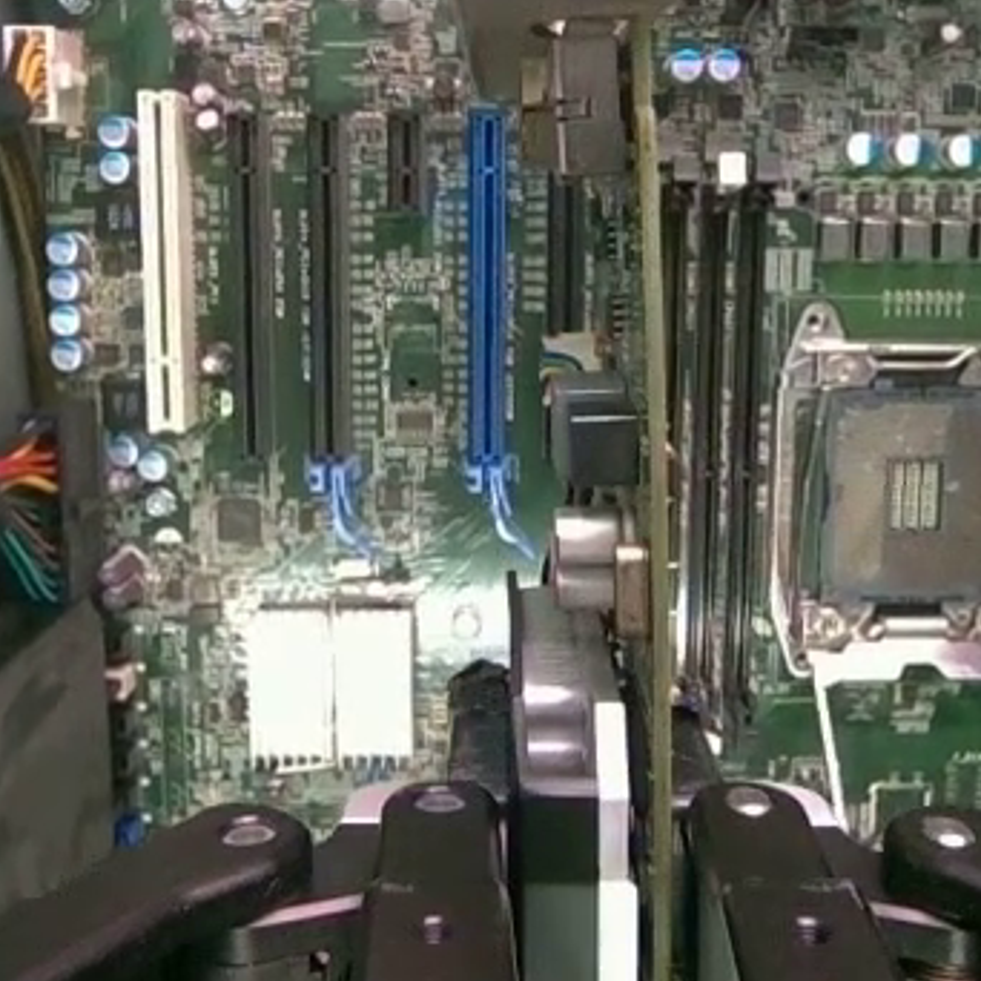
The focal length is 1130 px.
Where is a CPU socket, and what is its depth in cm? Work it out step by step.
Position in the image: (913, 555)
Endpoints: (910, 665), (915, 344)
Apparent size = sqrt((915 - 910)^2 + (665 - 344)^2) = 321 px
True size: about 8.6 cm
Depth = focal length * true size / apparent size = 1130 * 8.6 / 321 = 30.3 cm
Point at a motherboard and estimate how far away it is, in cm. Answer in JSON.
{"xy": [965, 176], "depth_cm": 29.4}
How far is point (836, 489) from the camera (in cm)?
30.3
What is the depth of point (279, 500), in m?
0.30
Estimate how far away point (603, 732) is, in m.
0.12
